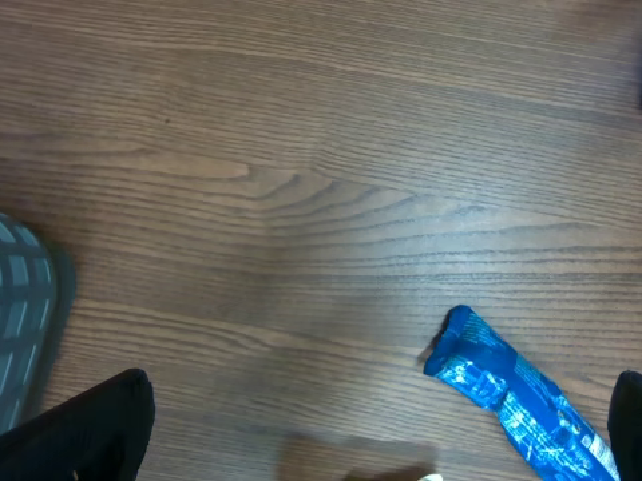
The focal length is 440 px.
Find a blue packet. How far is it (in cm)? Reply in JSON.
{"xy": [474, 361], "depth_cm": 30.8}
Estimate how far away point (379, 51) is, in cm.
35.1
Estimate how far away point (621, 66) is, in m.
0.36
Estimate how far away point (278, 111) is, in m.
0.34
